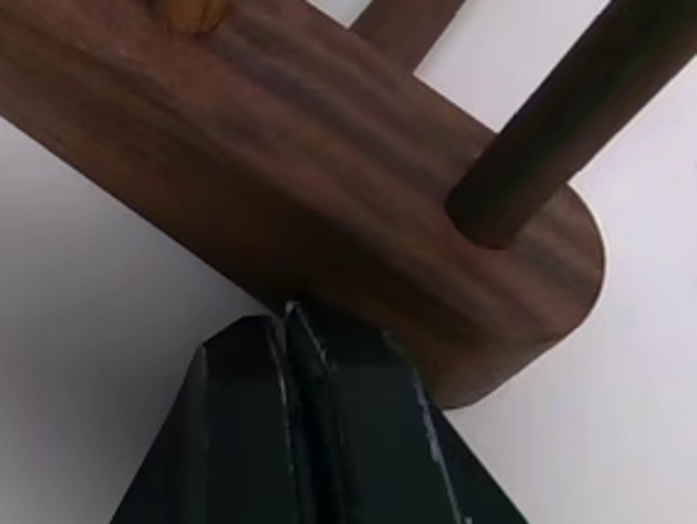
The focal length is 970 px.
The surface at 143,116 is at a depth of 95 mm.
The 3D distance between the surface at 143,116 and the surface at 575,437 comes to 59 mm.
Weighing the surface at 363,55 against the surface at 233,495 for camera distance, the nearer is the surface at 233,495.
